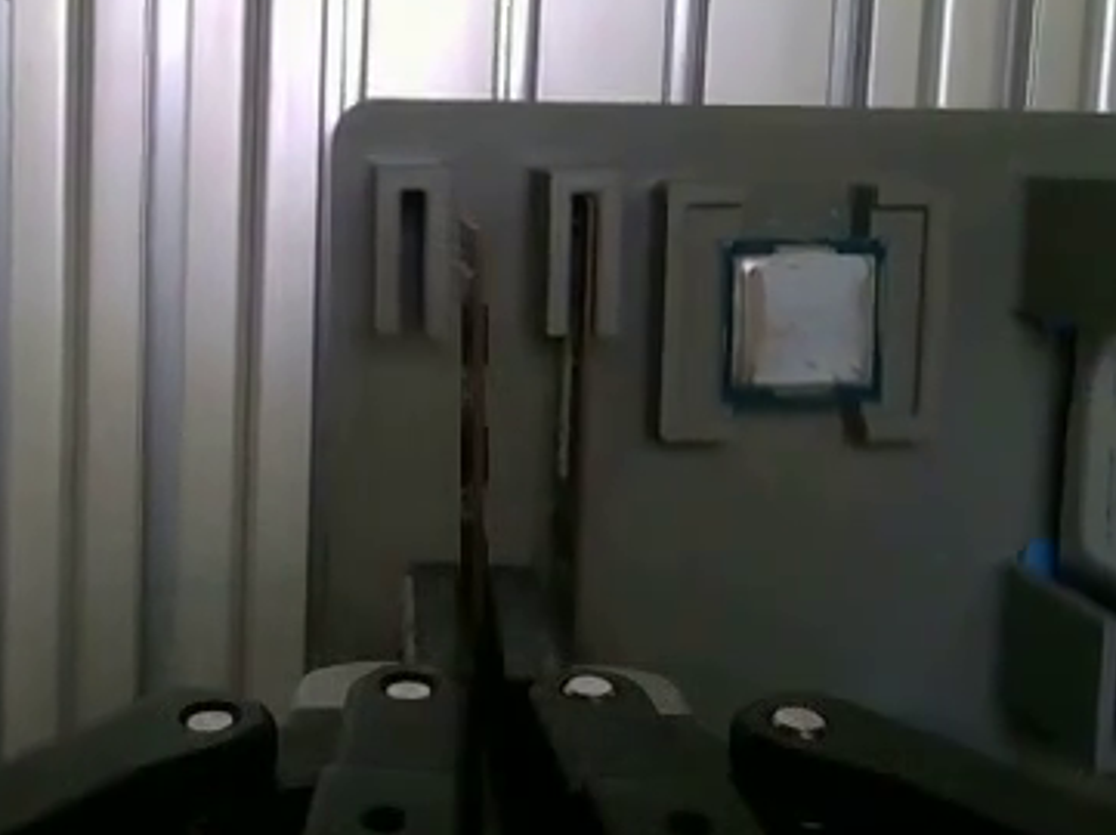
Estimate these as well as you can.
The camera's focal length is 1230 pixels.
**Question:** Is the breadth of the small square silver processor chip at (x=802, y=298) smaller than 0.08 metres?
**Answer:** yes

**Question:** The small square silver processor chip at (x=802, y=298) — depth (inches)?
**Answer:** ~10.5 inches

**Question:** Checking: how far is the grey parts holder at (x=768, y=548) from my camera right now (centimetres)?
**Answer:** ~28.2 centimetres

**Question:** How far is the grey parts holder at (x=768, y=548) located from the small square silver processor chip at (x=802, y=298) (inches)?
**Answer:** ~2.4 inches

